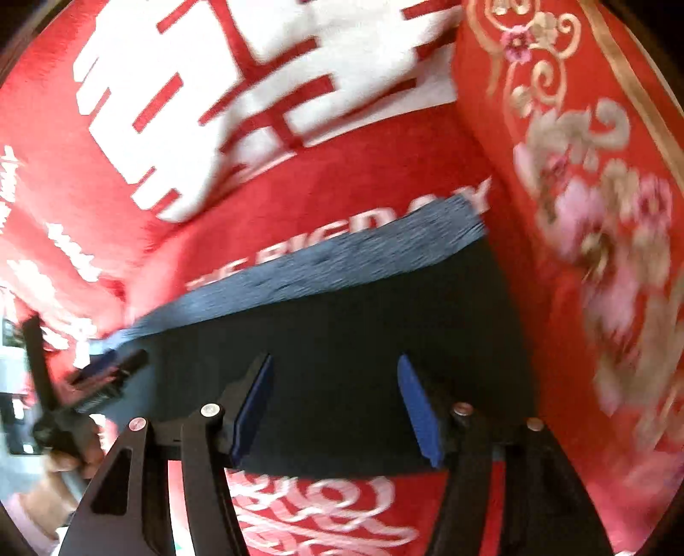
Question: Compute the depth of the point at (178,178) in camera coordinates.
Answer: 20.8 cm

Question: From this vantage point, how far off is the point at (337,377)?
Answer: 15.8 cm

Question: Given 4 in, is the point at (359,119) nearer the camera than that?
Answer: no

